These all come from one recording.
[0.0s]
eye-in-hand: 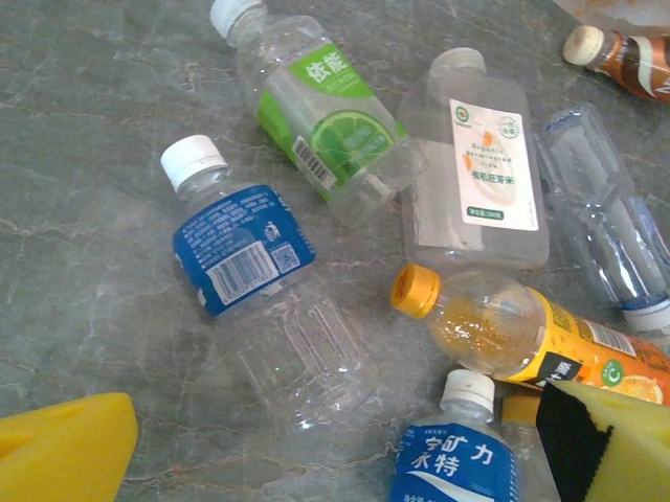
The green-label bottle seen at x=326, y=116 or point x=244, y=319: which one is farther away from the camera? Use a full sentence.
In terms of distance to the camera, between the green-label bottle seen at x=326, y=116 and point x=244, y=319 the larger belongs to the green-label bottle seen at x=326, y=116.
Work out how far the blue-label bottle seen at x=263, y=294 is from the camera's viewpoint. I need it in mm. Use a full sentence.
Along the camera's viewing axis, the blue-label bottle seen at x=263, y=294 is 191 mm out.
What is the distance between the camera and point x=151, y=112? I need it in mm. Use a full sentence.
The distance from the camera to point x=151, y=112 is 255 mm.
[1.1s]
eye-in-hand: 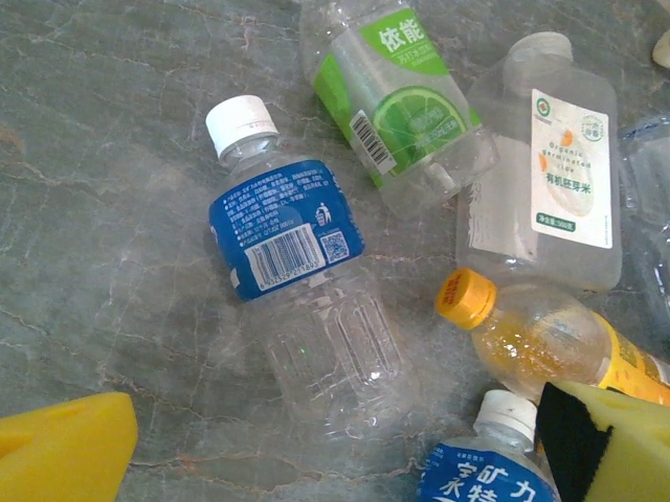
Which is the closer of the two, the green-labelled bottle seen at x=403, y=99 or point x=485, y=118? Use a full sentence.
In the depth comparison of the green-labelled bottle seen at x=403, y=99 and point x=485, y=118, the closer one is the green-labelled bottle seen at x=403, y=99.
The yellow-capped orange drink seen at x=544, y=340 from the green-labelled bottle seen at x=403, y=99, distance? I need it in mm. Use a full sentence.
In the real scene, the yellow-capped orange drink seen at x=544, y=340 and the green-labelled bottle seen at x=403, y=99 are separated by 143 mm, point to point.
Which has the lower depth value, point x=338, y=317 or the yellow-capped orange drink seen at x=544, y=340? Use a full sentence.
Between point x=338, y=317 and the yellow-capped orange drink seen at x=544, y=340, the one that comes first in depth is point x=338, y=317.
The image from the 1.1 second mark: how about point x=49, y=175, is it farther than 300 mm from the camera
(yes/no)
No.
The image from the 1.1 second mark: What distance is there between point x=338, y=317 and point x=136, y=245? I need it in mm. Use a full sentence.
A string stretched from point x=338, y=317 to point x=136, y=245 would measure 111 mm.
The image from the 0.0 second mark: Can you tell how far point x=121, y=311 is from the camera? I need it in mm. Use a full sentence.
The image puts point x=121, y=311 at a depth of 224 mm.
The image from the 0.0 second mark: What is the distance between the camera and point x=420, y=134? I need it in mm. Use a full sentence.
The distance between the camera and point x=420, y=134 comes out to 275 mm.
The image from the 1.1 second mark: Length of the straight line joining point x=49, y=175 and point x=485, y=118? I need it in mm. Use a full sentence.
The segment joining point x=49, y=175 and point x=485, y=118 has a length of 245 mm.
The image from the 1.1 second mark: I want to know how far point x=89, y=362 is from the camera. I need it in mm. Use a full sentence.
Seen from the camera, point x=89, y=362 lies at a depth of 192 mm.
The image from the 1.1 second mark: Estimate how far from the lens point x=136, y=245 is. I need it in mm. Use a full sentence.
The distance between the lens and point x=136, y=245 is 206 mm.
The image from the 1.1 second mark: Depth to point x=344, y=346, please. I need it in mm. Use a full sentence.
The image puts point x=344, y=346 at a depth of 170 mm.
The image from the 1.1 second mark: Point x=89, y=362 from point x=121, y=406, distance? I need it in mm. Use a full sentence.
The distance of point x=89, y=362 from point x=121, y=406 is about 121 mm.
